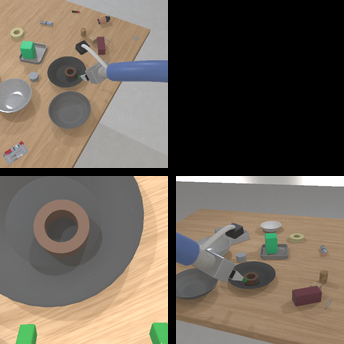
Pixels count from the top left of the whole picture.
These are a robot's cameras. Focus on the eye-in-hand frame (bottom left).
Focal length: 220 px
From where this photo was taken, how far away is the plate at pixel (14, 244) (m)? 0.220 m
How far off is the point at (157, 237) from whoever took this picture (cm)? 22.5 cm
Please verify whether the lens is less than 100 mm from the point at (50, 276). no
